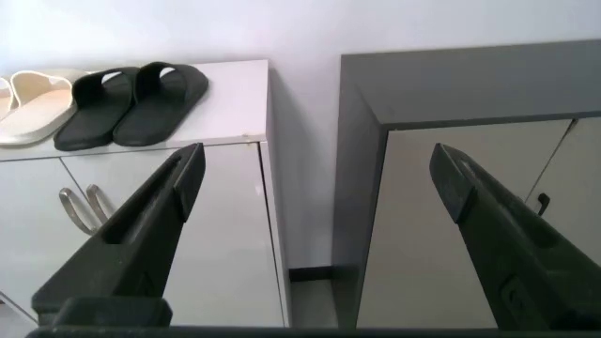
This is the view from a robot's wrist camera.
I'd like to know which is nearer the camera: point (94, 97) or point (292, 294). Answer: point (94, 97)
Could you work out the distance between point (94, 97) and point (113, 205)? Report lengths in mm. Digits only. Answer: 168
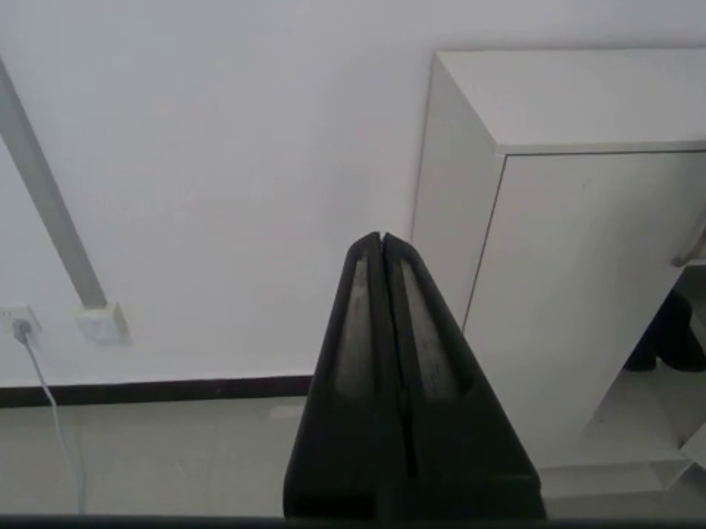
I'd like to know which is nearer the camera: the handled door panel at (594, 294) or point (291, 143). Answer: handled door panel at (594, 294)
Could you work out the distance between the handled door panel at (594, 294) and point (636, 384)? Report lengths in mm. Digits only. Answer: 518
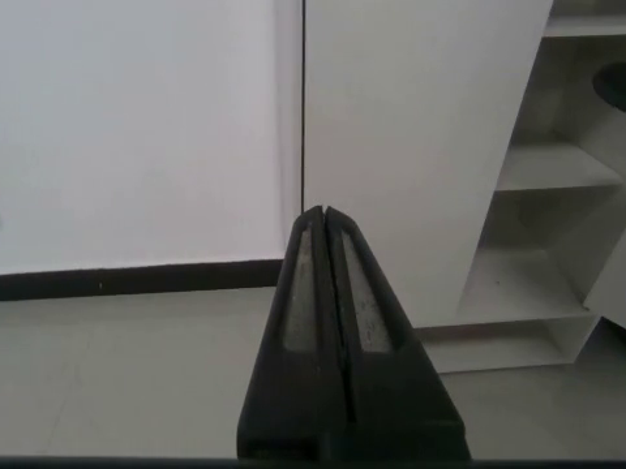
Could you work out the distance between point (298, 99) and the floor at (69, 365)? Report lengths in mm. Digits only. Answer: 599
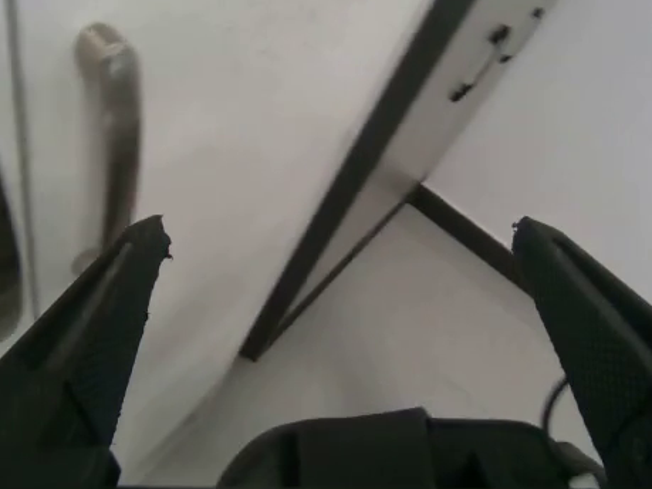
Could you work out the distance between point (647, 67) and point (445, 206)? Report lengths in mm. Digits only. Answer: 452
